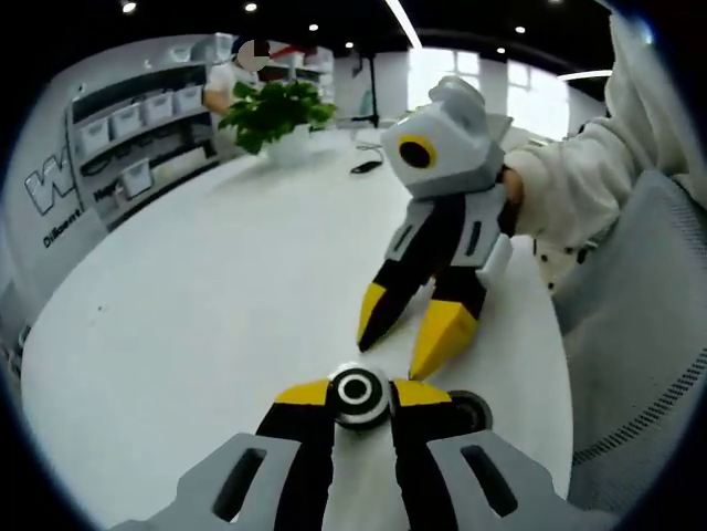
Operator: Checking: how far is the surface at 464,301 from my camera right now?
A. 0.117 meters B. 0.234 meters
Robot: A.
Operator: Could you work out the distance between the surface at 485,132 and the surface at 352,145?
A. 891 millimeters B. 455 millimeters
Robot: A.
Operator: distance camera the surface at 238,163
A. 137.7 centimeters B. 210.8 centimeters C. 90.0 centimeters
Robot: C.
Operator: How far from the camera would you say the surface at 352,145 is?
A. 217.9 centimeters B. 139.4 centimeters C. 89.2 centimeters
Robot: C.
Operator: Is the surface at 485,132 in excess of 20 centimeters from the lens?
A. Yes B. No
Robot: B.
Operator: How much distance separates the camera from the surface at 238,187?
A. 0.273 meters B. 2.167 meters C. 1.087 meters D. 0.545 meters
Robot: D.
